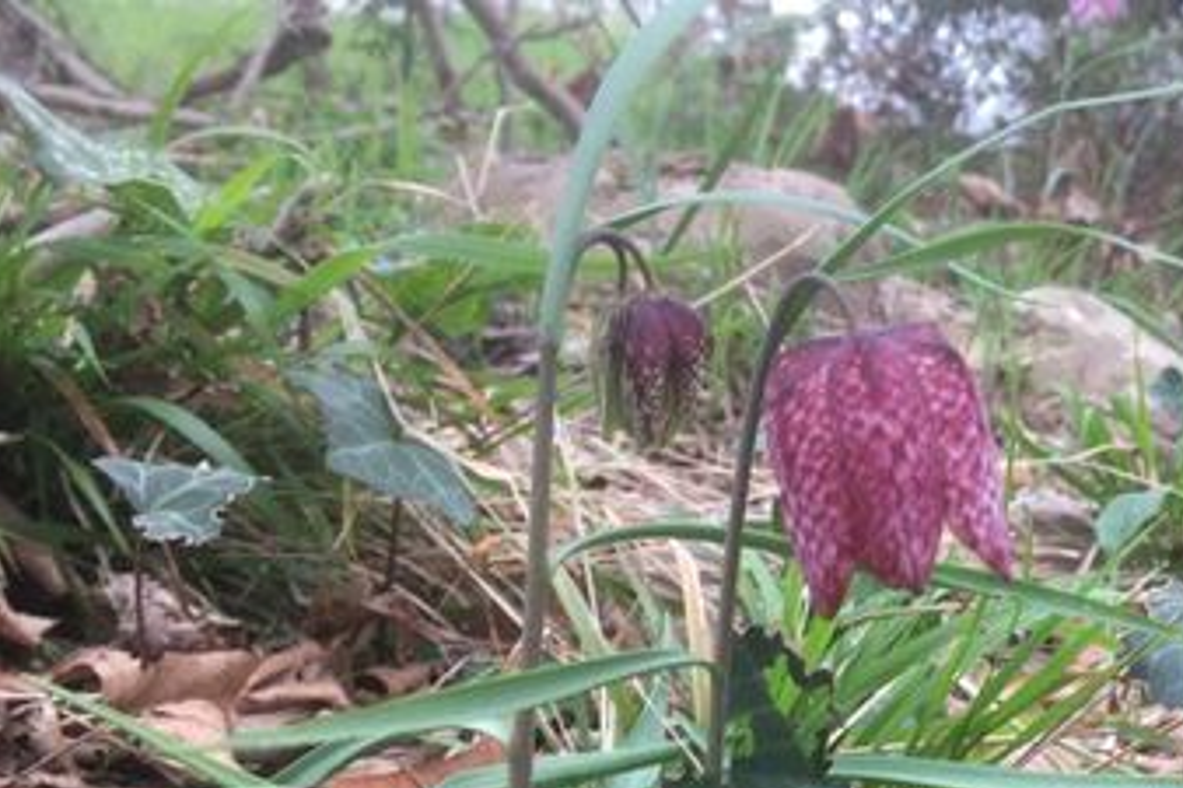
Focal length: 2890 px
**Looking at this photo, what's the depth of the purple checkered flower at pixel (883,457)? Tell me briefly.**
Estimated at 409 mm.

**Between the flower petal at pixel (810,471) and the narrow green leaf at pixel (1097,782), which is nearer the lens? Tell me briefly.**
The flower petal, I think.

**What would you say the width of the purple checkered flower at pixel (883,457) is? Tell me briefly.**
About 37 mm across.

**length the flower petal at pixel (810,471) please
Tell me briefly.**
Around 38 mm, longest side.

